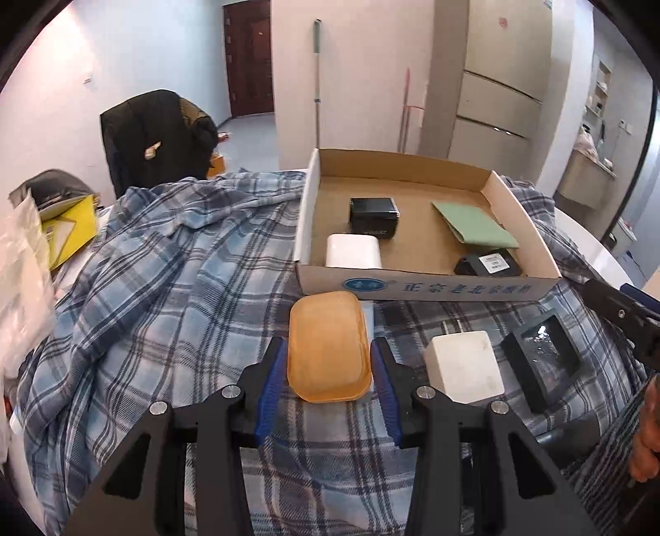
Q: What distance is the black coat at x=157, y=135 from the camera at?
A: 90 cm.
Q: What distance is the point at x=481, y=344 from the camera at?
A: 14 cm.
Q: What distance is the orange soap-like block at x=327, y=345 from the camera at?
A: 12 cm.
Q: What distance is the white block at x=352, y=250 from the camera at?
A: 19 cm.
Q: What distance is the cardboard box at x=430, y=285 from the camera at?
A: 17 cm.
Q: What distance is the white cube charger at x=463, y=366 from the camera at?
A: 13 cm.
